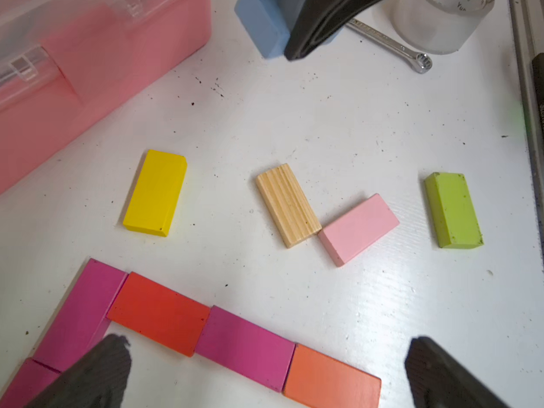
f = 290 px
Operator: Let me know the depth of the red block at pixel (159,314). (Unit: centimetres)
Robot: 18.8 centimetres.
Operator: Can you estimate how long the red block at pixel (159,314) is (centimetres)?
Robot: 5.9 centimetres.
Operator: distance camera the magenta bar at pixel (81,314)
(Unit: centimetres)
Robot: 18.3 centimetres.
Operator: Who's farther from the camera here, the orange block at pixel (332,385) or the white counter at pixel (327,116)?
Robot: The white counter.
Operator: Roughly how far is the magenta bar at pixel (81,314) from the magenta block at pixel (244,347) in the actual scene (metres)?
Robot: 0.105 metres.
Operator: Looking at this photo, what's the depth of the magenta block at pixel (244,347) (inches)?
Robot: 7.3 inches.
